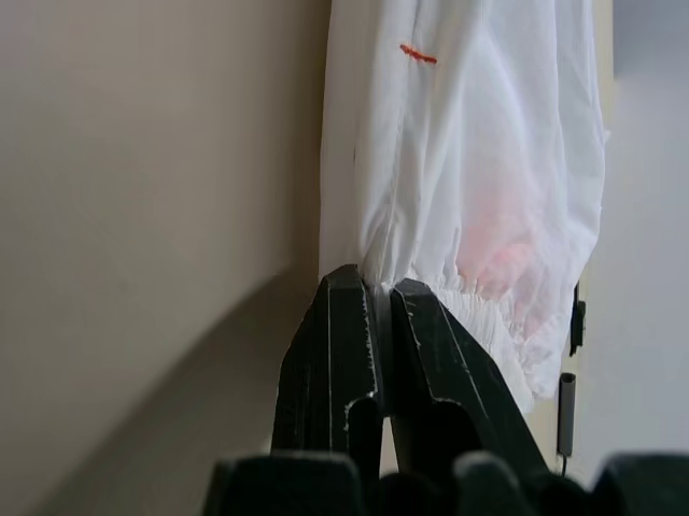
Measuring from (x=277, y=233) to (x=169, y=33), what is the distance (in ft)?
0.142

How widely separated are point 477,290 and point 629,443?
2.289ft

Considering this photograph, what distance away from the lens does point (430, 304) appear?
0.245 ft

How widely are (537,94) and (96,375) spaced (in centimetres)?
17.2

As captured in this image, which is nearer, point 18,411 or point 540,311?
point 18,411

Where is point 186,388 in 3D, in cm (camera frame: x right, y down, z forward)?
(-3.0, 2.5, 8.1)

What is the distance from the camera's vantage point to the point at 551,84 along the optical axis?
0.561ft

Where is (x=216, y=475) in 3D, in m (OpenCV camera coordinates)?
(-0.014, 0.025, 0.047)

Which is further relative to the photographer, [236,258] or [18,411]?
[236,258]

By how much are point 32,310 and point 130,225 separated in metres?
0.019

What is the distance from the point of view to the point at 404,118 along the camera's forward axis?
3.36 inches

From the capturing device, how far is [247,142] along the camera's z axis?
0.282 feet

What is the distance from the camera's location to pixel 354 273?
83 millimetres

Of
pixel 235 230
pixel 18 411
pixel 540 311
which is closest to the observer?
pixel 18 411

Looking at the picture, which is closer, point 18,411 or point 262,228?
point 18,411

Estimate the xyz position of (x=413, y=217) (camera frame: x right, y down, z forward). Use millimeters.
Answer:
(15, -8, 86)

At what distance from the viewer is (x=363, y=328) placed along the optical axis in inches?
2.73

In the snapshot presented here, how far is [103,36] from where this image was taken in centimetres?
6.5

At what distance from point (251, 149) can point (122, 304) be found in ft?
0.127

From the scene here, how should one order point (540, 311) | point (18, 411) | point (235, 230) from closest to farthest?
1. point (18, 411)
2. point (235, 230)
3. point (540, 311)

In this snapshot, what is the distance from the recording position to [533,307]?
17.4cm

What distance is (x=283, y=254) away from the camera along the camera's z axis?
0.098 meters
